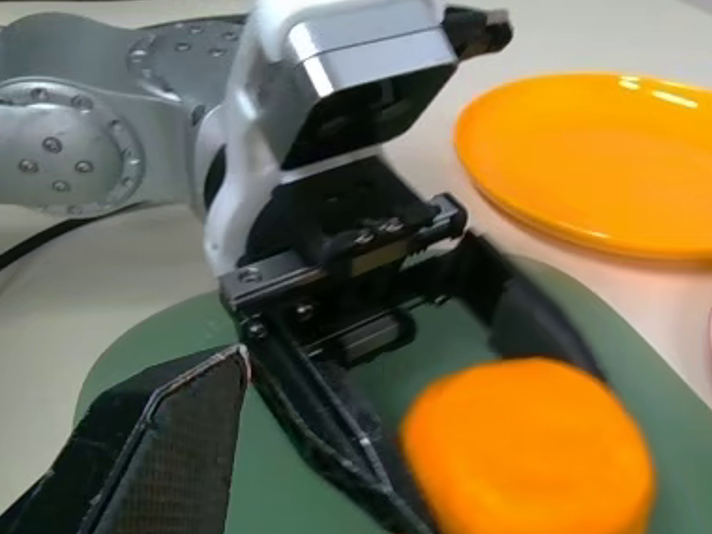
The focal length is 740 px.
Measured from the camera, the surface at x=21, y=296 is 0.315 m away.
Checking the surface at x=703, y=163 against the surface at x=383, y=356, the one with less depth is the surface at x=383, y=356.
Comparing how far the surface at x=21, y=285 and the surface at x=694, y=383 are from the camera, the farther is the surface at x=21, y=285.
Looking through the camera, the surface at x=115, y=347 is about 0.284 m away.
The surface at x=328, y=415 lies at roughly 0.177 m from the camera.
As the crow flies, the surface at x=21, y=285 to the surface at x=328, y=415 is 0.197 m.
